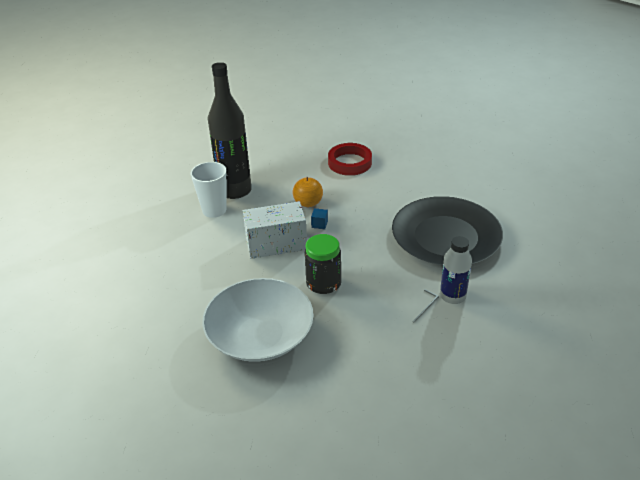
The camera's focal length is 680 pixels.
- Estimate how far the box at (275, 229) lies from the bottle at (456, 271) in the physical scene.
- roughly 0.36 metres
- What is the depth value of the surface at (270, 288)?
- It's roughly 1.26 metres from the lens.
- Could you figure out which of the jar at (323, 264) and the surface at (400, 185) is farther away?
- That's the surface at (400, 185).
